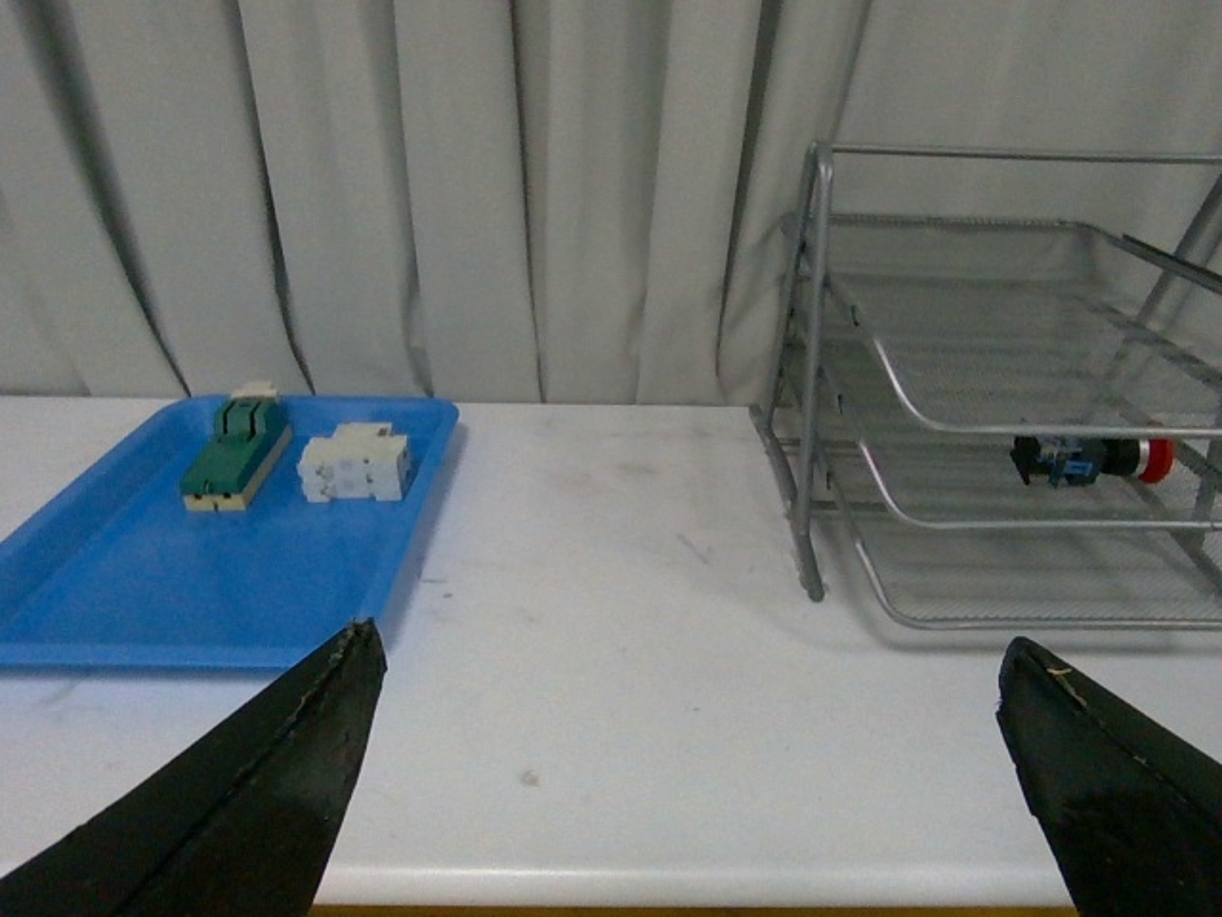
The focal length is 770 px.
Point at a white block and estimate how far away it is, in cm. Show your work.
Position in the image: (358, 467)
Opposite edges: (298, 464), (409, 461)
Apparent size = sqrt((409 - 298)^2 + (464 - 461)^2) = 111 px
Actual size ≈ 8.4 cm
Depth = focal length * actual size / apparent size = 770 * 8.4 / 111 = 58.3 cm
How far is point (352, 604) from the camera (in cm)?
50.0
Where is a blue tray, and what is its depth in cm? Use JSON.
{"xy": [115, 574], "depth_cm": 52.5}
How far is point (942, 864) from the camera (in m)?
0.348
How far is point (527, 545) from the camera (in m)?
0.560
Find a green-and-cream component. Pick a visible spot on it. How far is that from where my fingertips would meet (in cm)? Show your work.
Where the fingertips would meet: pixel (677, 630), depth ≈ 10.2 cm
Green-and-cream component: pixel (233, 453), depth ≈ 61.1 cm
Forward = object depth - fingertip depth = 61.1 - 10.2 = 50.9 cm
Right of the fingertips ≈ -31.2 cm
Down from the fingertips ≈ -3.4 cm
Total distance = sqrt(forward^2 + right^2 + down^2) = sqrt(50.9^2 + (-31.2)^2 + (-3.4)^2) = 59.8 cm
